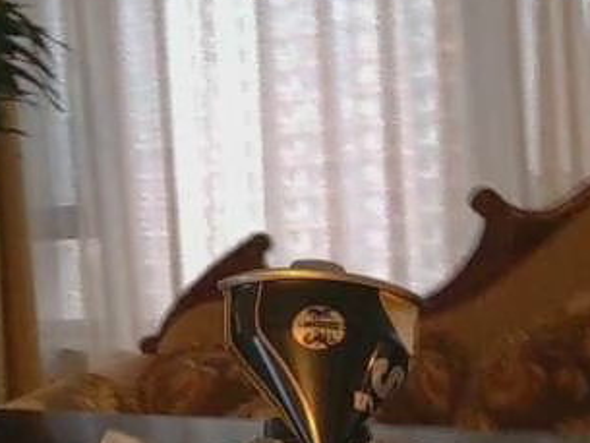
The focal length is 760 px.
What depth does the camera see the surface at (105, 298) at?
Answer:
2.70 metres
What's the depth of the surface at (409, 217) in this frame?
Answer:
2.34 metres
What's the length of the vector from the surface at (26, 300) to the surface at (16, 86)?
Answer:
0.85 metres
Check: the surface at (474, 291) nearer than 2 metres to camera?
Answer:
yes
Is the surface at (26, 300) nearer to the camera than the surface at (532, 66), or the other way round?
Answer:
the surface at (532, 66)
